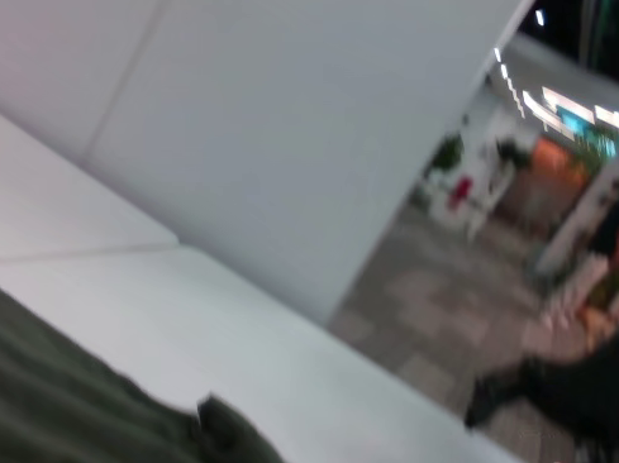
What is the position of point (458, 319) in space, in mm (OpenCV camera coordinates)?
(875, 517, 4501)

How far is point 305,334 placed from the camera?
0.855 meters

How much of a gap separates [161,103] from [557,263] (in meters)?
5.777

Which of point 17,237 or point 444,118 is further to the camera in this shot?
point 444,118

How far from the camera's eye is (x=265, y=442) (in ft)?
1.584

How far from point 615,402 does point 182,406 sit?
1.145ft

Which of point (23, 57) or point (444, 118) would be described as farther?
point (23, 57)

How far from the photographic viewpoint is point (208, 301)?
79.2 cm

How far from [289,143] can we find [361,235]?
0.142 metres

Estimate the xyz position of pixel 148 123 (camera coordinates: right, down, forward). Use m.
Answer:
(-0.203, -0.137, 0.986)

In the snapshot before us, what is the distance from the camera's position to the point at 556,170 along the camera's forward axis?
6.291 m

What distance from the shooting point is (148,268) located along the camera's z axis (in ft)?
2.600

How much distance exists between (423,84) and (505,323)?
14.618 ft

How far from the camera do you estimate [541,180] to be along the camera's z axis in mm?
6336

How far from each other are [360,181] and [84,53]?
398 millimetres

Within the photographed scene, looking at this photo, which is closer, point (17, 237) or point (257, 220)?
point (17, 237)

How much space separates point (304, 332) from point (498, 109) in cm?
587.1

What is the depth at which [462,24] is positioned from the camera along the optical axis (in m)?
0.863

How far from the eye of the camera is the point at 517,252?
254.66 inches

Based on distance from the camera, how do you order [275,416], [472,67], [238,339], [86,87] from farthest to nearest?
[86,87], [472,67], [238,339], [275,416]

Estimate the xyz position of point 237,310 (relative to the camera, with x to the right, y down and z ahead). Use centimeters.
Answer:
(-7.6, 8.4, 81.2)

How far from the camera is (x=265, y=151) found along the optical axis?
94.1cm

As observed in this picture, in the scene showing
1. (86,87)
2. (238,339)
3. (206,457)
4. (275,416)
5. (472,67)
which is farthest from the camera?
(86,87)
